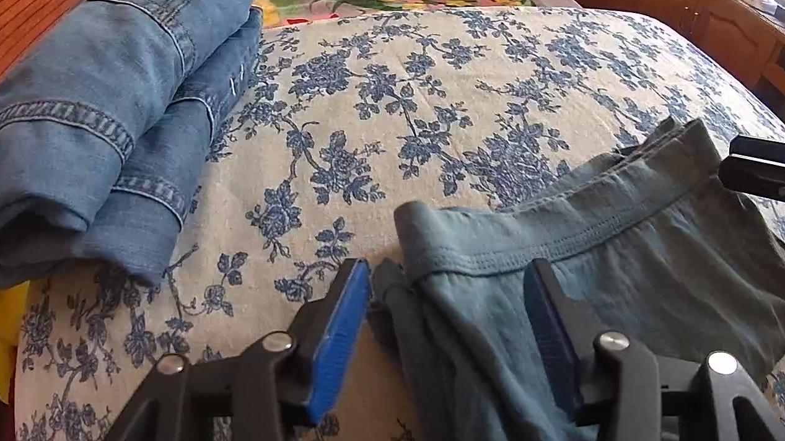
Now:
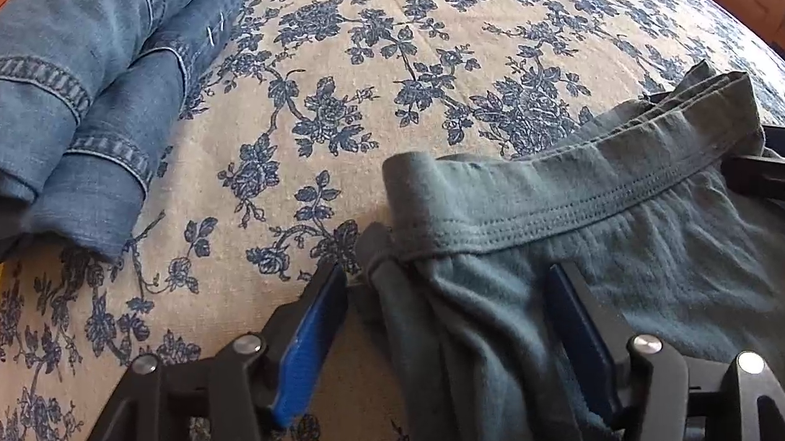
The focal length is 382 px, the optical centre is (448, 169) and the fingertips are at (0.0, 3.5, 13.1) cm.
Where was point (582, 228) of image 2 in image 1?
[556, 261]
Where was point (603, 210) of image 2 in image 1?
[573, 248]
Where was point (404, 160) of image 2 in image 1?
[408, 207]
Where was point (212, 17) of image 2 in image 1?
[233, 68]
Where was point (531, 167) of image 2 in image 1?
[511, 218]
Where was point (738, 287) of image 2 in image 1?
[691, 313]
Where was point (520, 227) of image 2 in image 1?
[503, 259]
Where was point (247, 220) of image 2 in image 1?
[274, 256]
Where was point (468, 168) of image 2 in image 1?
[460, 216]
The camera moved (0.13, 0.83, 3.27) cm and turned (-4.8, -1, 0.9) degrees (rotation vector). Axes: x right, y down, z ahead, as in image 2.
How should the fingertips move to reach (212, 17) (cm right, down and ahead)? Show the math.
In image 1: (233, 68)
Lens distortion: too large to triangulate
Depth by eye ≈ 18.6 cm
Right of the camera ≈ -14.4 cm
Down from the camera ≈ -9.3 cm
Offset = (right, down, depth) - fingertips = (-14.4, -9.3, 18.6) - (0.0, 3.5, 13.1) = (-14.4, -12.8, 5.5) cm
Between the fingers? no
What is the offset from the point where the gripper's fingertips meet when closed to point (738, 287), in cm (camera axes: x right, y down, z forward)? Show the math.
In image 1: (691, 313)
Lens distortion: too large to triangulate
Depth by eye ≈ 11.3 cm
Right of the camera ≈ 11.5 cm
Down from the camera ≈ 4.7 cm
Offset = (right, down, depth) - fingertips = (11.5, 4.7, 11.3) - (0.0, 3.5, 13.1) = (11.5, 1.2, -1.8) cm
Between the fingers? no
